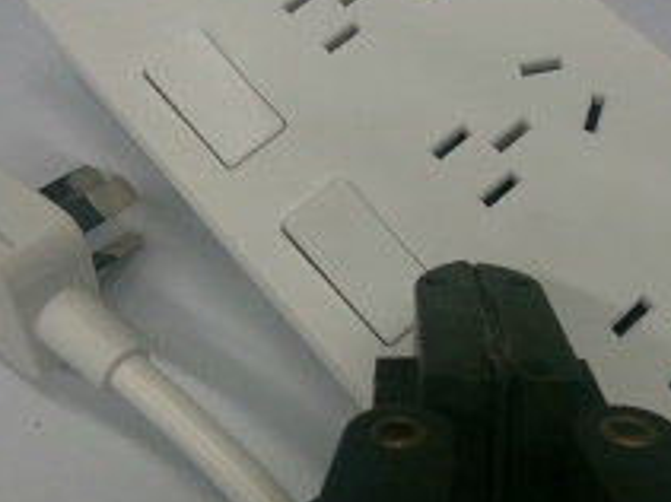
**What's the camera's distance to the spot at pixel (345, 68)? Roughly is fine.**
approx. 13 cm

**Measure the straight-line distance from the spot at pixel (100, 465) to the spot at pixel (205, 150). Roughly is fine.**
approx. 6 cm

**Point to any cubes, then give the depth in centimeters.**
This photo doesn't show any cubes.

